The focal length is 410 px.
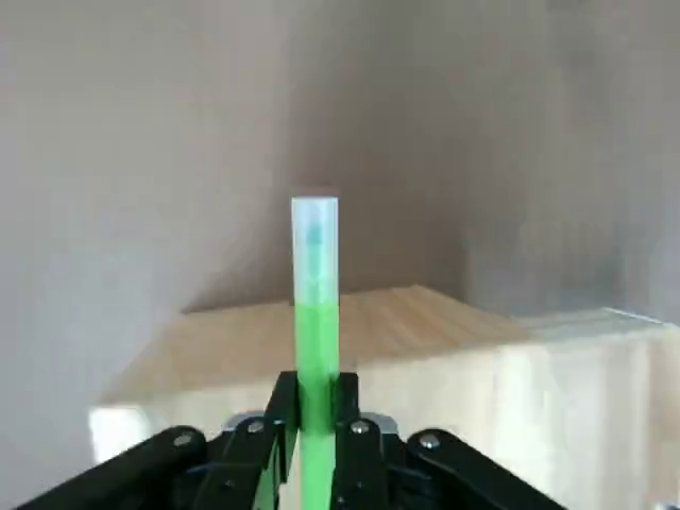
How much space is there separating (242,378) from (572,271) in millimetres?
434

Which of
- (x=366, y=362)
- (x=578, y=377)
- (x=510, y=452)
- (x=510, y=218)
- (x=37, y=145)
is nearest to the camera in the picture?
(x=366, y=362)

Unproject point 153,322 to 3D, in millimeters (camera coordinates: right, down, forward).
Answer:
(-186, 61, 407)

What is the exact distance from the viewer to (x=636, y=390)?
1.006 feet

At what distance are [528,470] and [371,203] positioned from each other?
0.899 ft

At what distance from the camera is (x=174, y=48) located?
38.4cm

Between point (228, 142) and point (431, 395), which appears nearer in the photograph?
point (431, 395)

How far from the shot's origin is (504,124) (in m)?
0.45

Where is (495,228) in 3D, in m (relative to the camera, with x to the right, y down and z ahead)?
(0.174, -0.036, 0.465)

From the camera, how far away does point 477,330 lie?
0.28 meters

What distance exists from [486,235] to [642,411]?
0.22m

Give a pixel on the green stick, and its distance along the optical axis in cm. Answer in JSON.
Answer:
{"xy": [315, 307], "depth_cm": 13.7}

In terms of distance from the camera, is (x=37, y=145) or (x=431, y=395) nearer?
(x=431, y=395)

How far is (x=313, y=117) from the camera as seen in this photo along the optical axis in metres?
0.41

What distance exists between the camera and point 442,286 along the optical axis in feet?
1.51

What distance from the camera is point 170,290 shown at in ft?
1.33

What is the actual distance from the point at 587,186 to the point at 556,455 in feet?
1.07

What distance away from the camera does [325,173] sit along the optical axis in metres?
0.42
